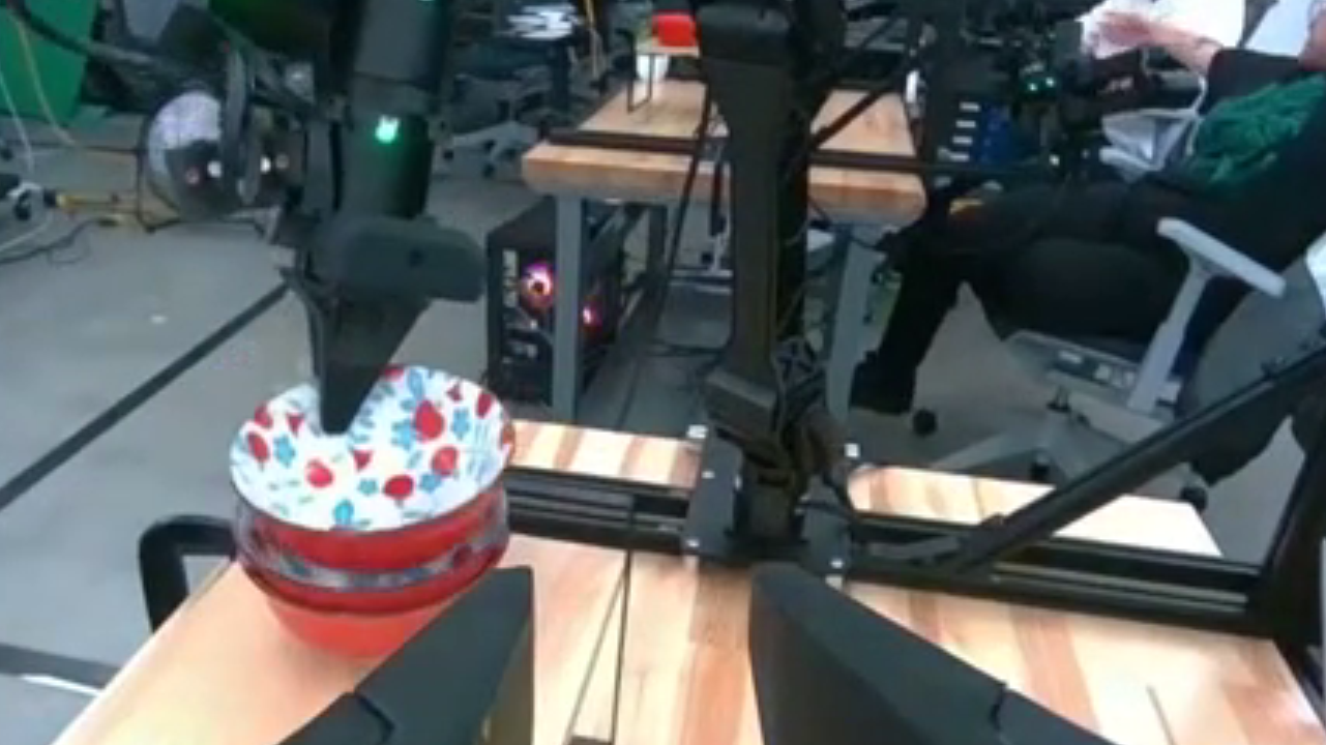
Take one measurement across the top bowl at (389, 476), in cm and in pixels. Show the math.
Actual size: about 12.9 cm
Opposite edges: (233, 480), (510, 426)
Size in the image = sqrt((510 - 233)^2 + (480 - 426)^2) = 282 px
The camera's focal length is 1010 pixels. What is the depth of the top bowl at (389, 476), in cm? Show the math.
Depth = focal length * actual size / size in the image = 1010 * 12.9 / 282 = 46.2 cm
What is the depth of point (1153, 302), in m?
1.940
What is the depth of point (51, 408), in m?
2.806
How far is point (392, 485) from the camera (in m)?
0.468
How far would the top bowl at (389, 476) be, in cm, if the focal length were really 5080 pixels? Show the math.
Depth = focal length * actual size / size in the image = 5080 * 12.9 / 282 = 232.4 cm
